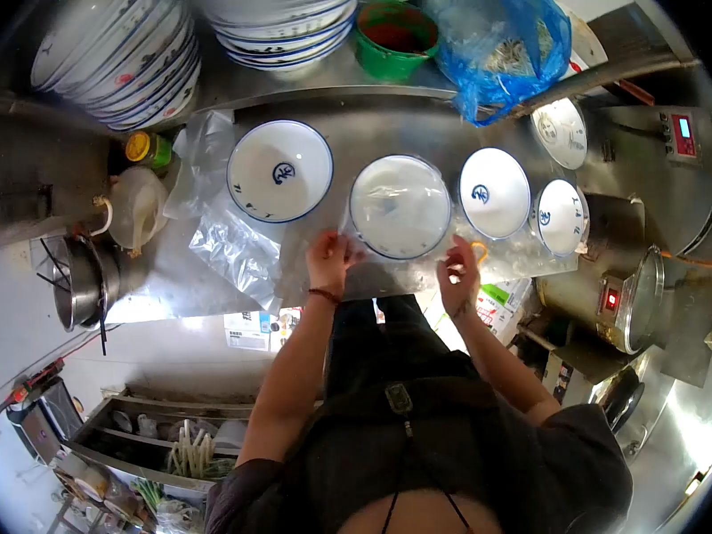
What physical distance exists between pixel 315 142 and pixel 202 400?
1.73 metres

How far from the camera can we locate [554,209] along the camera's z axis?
55.8 cm

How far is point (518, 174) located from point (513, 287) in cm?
117.6

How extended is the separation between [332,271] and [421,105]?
444mm

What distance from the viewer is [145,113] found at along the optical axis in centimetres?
26.5

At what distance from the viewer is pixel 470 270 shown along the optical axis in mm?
419

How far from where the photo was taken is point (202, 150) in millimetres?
422

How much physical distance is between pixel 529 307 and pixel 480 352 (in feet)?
4.97

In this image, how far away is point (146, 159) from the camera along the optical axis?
39.8 cm

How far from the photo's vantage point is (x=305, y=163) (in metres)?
0.47

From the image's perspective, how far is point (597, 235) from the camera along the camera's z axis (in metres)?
1.08

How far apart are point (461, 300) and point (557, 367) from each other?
3.892 feet

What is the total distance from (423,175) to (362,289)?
0.26m

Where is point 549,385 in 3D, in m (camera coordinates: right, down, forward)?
(1.060, 0.619, 1.106)

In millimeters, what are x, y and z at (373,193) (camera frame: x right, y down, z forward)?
(30, -123, 448)

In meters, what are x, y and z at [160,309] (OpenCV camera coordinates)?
(-0.463, 0.096, 0.525)

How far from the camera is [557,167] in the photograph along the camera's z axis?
571 mm

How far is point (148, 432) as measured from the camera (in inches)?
45.37
